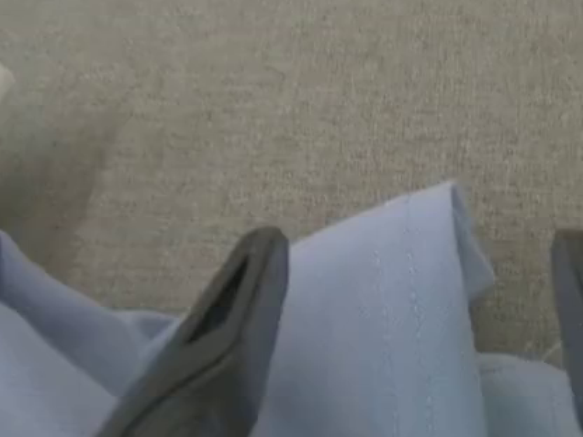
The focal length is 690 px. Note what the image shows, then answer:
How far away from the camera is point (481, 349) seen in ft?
0.574

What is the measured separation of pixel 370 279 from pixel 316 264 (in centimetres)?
1.4

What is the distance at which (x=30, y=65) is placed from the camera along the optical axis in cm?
29.6

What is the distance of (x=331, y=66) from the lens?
24.8cm

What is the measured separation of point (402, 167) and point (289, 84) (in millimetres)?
59

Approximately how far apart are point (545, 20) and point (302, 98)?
0.092 m

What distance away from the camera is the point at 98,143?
0.849ft

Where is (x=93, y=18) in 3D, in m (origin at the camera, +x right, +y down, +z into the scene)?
(-0.082, -0.084, 0.304)

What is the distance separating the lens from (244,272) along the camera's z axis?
0.333 feet

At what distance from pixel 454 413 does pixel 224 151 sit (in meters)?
0.134

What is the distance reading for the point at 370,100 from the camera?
0.769ft

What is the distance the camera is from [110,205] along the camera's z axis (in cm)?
24.1

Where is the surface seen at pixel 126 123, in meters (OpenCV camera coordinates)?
(-0.058, -0.034, 0.261)

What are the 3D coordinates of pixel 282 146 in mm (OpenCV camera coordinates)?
(-3, -24, 234)

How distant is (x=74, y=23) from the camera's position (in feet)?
1.003

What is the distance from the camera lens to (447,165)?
0.210 meters
